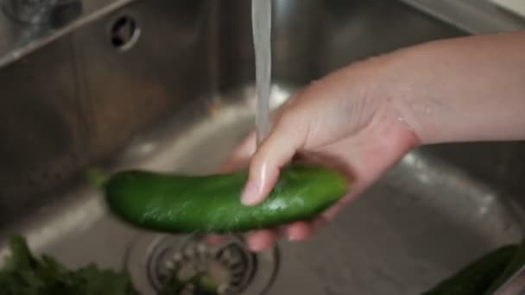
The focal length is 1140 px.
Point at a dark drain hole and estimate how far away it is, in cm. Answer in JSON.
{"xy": [124, 33], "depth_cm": 95.8}
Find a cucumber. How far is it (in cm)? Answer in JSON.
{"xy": [220, 198], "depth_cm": 77.8}
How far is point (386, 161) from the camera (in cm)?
89.2
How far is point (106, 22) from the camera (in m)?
0.930
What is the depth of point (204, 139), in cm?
108.5
